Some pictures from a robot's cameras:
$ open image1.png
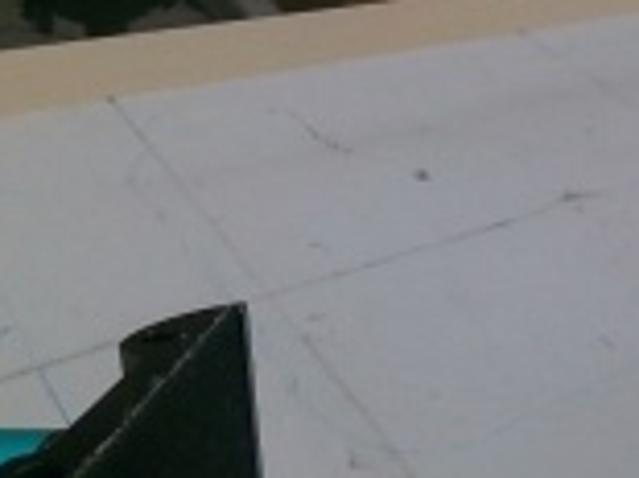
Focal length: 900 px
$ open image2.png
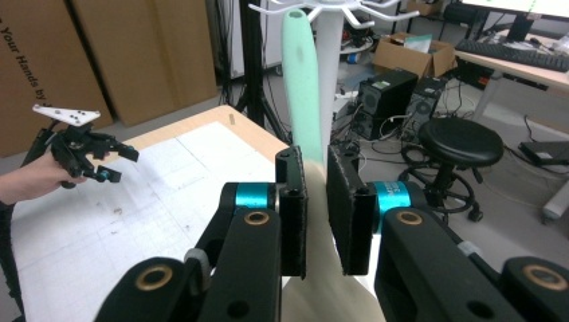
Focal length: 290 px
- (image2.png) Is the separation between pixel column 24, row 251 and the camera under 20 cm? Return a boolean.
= false
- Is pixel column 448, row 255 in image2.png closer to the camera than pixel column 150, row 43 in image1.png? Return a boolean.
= true
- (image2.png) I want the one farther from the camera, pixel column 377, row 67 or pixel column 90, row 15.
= pixel column 377, row 67
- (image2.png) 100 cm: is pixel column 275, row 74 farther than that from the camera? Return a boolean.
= true
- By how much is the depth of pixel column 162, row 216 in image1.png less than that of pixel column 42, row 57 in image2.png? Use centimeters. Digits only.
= 128.6
